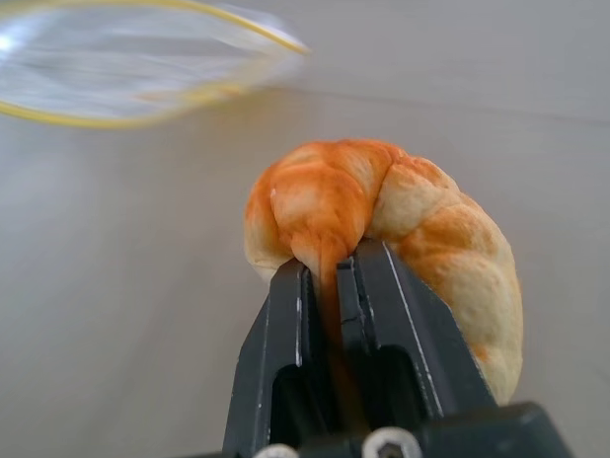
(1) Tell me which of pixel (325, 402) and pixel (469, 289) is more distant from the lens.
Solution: pixel (469, 289)
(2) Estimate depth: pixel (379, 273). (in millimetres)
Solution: 73mm
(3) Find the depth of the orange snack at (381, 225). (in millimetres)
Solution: 97mm
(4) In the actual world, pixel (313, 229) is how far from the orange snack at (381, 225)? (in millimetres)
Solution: 22mm
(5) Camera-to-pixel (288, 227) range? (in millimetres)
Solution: 87mm
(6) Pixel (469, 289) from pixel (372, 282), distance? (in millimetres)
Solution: 31mm
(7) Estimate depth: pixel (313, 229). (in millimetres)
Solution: 83mm
